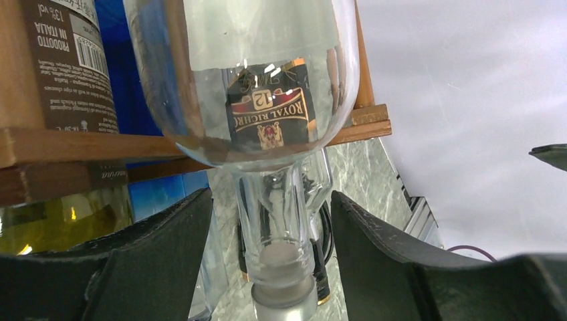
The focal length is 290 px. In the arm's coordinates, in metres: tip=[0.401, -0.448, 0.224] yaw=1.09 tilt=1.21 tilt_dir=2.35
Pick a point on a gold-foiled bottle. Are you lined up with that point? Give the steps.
Gold-foiled bottle: pixel (50, 225)
Where the gripper would land if lowered vertically: (270, 196)
Gap right in the picture ≈ -0.088 m
Gap up in the picture ≈ -0.015 m
Picture right, in the arm's axes = (cos(yaw), sin(yaw)) = (cos(1.09), sin(1.09)) = (0.462, 0.887)
Picture up, in the arm's axes = (-sin(yaw), cos(yaw)) = (-0.887, 0.462)
Move = gap right × picture right + gap up × picture up = -0.088 × (0.462, 0.887) + (-0.015) × (-0.887, 0.462) = (-0.027, -0.085) m
Goal = tip + move = (0.401, -0.448) + (-0.027, -0.085) = (0.374, -0.533) m
Distance to move = √((-0.027)² + (-0.085)²) = 0.089 m
Lined up (within 0.02 m)? 0.089 ≥ 0.02, so no
